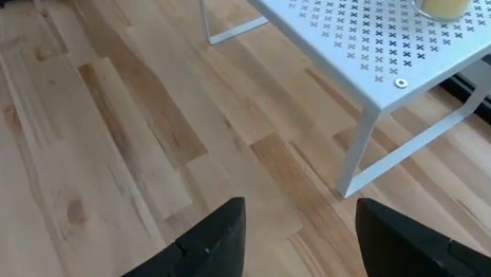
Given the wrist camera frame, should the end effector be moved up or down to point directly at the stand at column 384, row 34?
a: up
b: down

a

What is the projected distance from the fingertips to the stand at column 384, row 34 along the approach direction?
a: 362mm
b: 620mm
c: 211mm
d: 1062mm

c

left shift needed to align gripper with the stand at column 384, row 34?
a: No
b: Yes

a

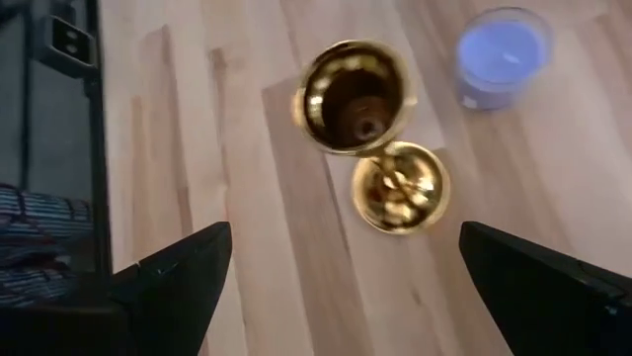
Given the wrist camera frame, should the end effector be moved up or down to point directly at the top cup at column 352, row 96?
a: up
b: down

a

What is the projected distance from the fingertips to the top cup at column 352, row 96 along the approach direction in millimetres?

9mm

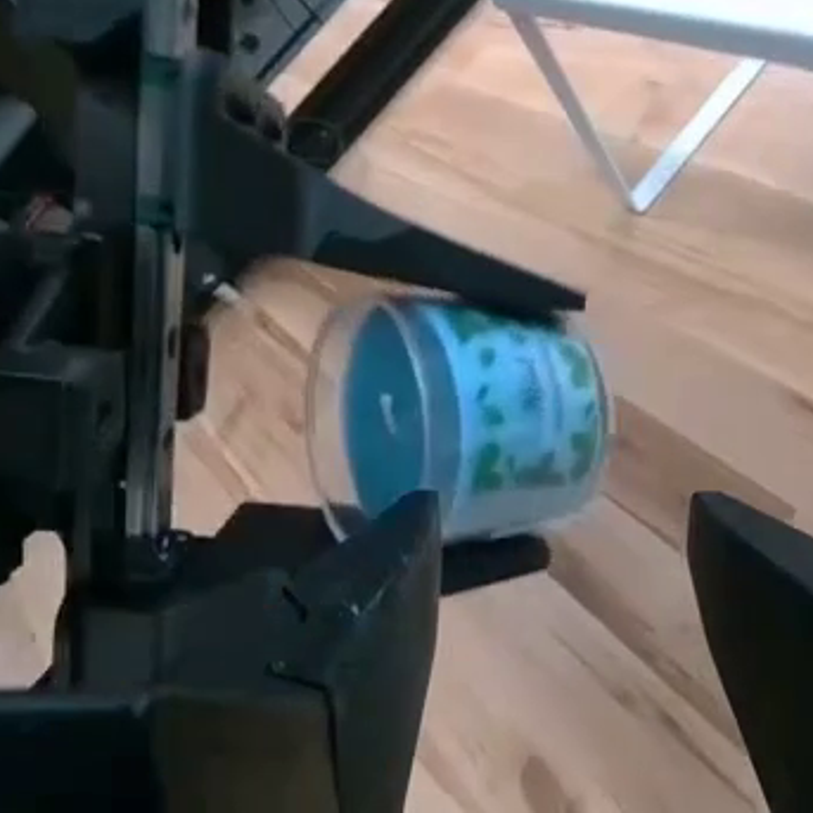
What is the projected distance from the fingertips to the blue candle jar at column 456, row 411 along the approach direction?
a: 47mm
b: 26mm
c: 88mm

b

